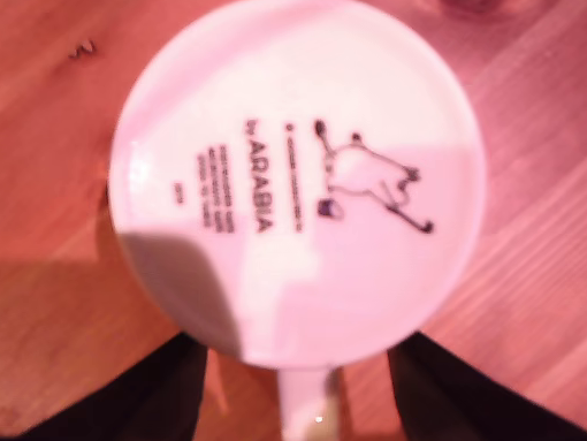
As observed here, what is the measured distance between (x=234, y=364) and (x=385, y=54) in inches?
4.90

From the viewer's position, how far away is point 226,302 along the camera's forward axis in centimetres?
8.6

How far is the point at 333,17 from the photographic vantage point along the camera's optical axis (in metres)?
0.083

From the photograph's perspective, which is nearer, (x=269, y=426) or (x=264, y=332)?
(x=264, y=332)

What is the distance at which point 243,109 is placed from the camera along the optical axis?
8.4cm

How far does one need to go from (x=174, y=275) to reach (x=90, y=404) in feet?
0.089

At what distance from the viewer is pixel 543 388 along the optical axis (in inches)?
7.12

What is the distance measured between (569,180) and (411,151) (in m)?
0.127

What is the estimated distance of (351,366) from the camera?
0.584 feet

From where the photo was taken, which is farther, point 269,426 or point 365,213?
point 269,426

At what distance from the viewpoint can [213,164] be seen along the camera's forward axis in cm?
8.5

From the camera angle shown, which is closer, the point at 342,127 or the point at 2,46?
the point at 342,127

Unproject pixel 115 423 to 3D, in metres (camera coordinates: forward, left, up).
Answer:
(0.083, 0.029, -0.033)

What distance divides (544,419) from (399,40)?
64 mm

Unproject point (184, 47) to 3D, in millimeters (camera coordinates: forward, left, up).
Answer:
(86, 18, 28)

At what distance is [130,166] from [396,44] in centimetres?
4.7

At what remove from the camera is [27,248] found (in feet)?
0.566

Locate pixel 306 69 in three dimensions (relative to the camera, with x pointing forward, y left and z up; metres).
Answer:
(0.083, -0.002, 0.024)

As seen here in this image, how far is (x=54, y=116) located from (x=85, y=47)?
0.025 metres

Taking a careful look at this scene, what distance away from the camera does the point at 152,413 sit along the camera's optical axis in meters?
0.092

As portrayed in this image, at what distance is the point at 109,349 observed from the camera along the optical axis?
0.569ft
